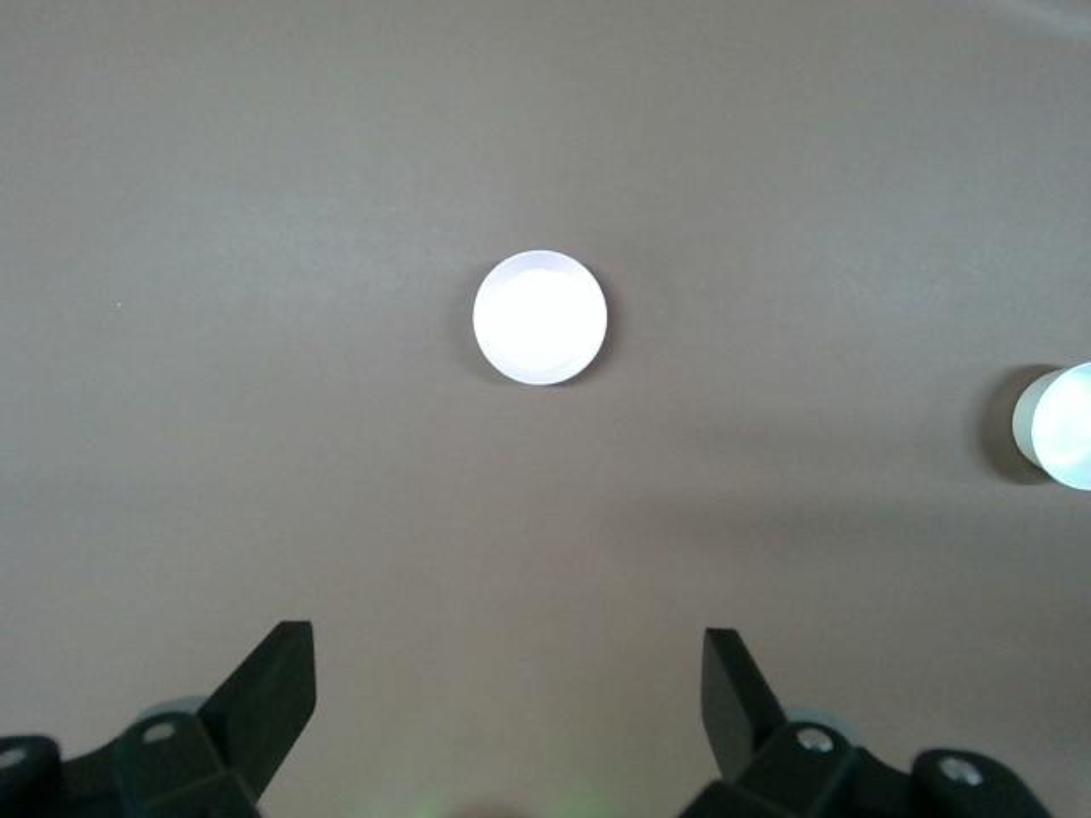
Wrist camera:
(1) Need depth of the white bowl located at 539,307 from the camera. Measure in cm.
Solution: 62.8 centimetres
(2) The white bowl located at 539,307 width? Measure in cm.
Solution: 12.3 centimetres
